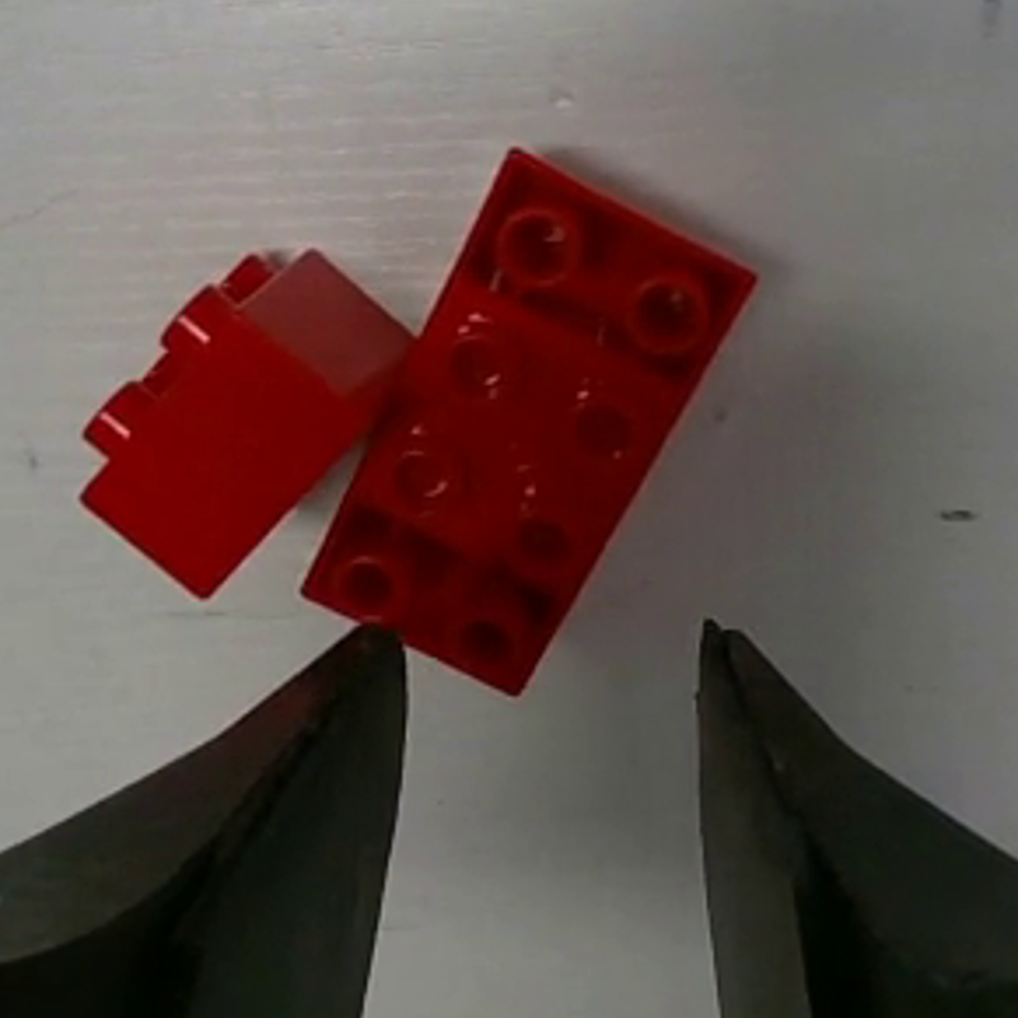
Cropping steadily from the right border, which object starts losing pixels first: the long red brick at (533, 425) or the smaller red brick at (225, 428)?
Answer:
the long red brick
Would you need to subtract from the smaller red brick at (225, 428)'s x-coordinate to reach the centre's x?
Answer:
no
